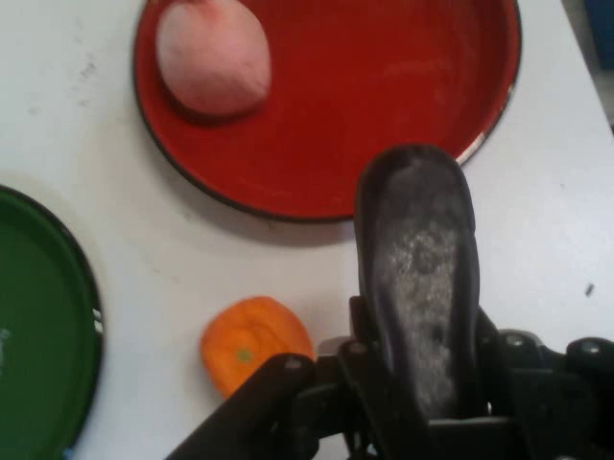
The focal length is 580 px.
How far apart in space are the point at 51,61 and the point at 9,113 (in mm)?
46

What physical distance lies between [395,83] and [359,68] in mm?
26

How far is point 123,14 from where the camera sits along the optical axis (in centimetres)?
41.2

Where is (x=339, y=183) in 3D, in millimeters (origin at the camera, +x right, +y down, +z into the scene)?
(19, -28, 357)

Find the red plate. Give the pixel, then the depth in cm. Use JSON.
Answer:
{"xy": [383, 126], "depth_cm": 37.1}

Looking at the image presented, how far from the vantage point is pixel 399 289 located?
0.15 metres

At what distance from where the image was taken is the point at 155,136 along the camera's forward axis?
1.144 ft

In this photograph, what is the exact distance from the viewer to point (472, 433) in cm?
11.0

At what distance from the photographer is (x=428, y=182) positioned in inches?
6.68

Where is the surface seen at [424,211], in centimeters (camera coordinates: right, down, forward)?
(3.3, -0.5, 16.5)

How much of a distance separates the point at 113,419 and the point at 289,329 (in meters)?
0.12

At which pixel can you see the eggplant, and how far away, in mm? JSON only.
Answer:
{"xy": [423, 278], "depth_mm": 156}

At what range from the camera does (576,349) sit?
142mm

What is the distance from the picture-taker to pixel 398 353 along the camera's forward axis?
5.74 inches

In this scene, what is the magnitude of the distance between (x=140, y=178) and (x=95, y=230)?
43mm

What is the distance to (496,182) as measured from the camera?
357 millimetres

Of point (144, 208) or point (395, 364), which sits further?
point (144, 208)

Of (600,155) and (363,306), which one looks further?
(600,155)

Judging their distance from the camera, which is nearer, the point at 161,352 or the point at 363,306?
the point at 363,306
